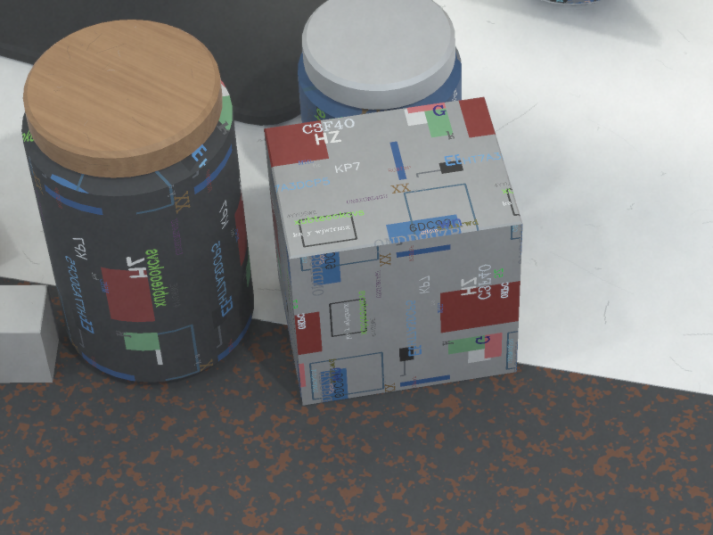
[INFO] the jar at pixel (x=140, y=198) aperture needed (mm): 84
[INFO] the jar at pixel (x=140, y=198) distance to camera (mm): 794
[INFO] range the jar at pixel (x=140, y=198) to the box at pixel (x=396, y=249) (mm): 105
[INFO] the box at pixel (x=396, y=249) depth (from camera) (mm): 811
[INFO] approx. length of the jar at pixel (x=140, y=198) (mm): 161
